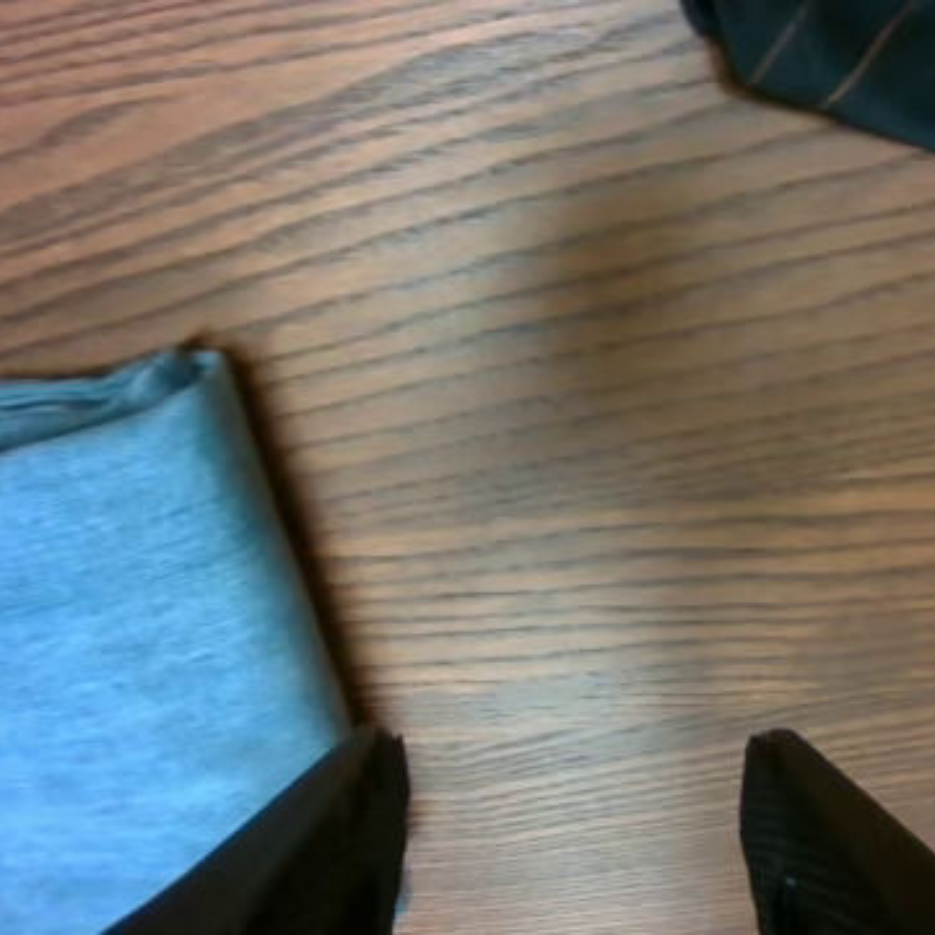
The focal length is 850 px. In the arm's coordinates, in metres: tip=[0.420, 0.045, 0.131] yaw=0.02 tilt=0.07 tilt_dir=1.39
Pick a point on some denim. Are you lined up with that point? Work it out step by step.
Denim: pixel (45, 697)
Going straight down, the gripper lands at: (567, 411)
Gap right in the image: about -0.161 m
Gap up in the image: about -0.091 m
Image right, in the arm's axes = (cos(yaw), sin(yaw)) = (cos(0.02), sin(0.02)) = (1.000, 0.020)
Image up, in the arm's axes = (-sin(yaw), cos(yaw)) = (-0.020, 1.000)
Move = gap right * image right + gap up * image up = -0.161 * (1.000, 0.020) + (-0.091) * (-0.020, 1.000) = (-0.159, -0.094) m
Goal = tip + move = (0.420, 0.045) + (-0.159, -0.094) = (0.261, -0.049) m
Length of the move = sqrt((-0.159)^2 + (-0.094)^2) = 0.185 m
Lined up (within 0.02 m)? 0.185 >= 0.02, so no
